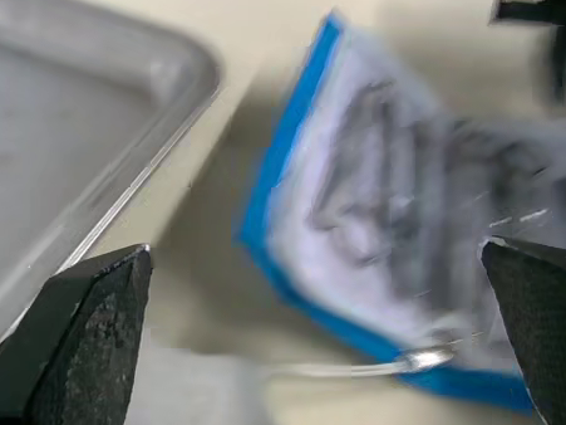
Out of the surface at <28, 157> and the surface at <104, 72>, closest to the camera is the surface at <28, 157>.
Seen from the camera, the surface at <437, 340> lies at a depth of 6.9 inches.
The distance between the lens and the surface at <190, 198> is 8.2 inches.
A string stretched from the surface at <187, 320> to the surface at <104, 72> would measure 6.7 inches.
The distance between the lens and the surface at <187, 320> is 6.6 inches.
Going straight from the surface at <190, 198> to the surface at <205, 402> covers 3.5 inches.
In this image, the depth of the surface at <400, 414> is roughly 6.2 inches.
